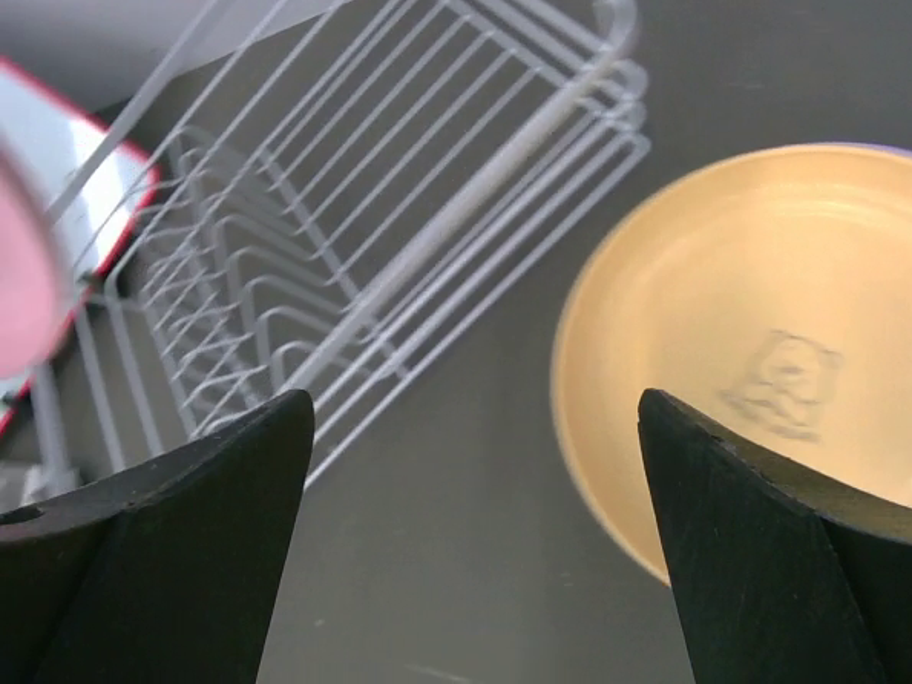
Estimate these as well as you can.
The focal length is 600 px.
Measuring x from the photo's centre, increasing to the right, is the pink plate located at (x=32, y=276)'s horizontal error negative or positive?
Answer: negative
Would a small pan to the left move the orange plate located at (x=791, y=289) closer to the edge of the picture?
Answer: yes
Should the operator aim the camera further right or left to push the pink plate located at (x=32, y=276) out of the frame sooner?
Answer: right
